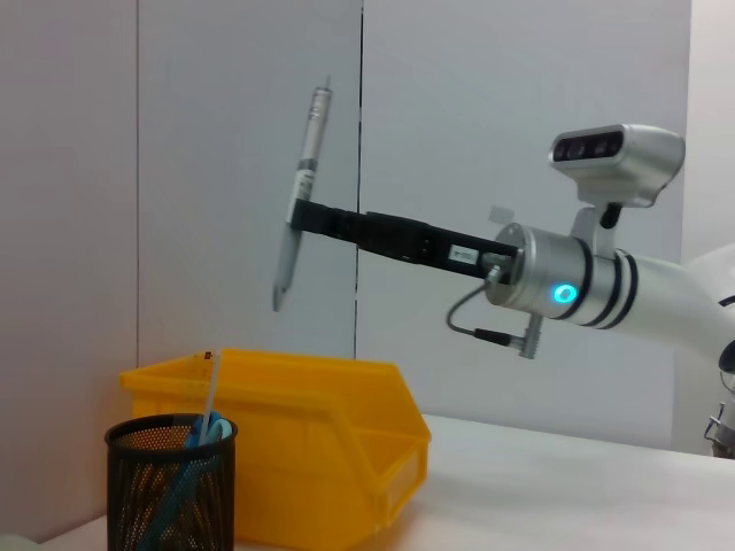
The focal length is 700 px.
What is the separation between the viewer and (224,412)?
52.2cm

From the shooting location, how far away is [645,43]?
0.81 metres

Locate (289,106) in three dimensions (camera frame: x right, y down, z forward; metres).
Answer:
(-0.081, -0.198, 0.804)

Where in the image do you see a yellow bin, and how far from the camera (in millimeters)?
[327,441], 494 millimeters

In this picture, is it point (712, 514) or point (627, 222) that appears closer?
point (712, 514)

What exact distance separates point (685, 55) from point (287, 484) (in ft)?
2.12

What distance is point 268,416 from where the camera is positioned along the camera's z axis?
1.669 ft

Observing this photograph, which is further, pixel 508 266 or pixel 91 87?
pixel 91 87

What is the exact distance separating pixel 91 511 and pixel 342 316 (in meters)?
0.44

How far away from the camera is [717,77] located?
2.17 m

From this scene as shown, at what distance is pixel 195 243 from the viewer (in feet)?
2.19

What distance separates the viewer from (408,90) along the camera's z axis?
3.026 feet

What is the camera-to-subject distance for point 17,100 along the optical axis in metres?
0.49

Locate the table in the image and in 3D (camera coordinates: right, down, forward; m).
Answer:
[540,488], at (0.170, 0.199, 0.667)

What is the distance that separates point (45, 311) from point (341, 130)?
49.6 cm

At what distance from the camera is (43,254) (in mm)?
517

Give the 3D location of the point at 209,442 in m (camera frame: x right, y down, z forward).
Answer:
(-0.102, 0.111, 0.475)

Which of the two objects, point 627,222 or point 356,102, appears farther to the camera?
point 356,102

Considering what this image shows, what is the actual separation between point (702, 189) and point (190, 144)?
1.98 meters

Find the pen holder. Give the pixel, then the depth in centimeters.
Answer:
(170, 483), 42.3 centimeters
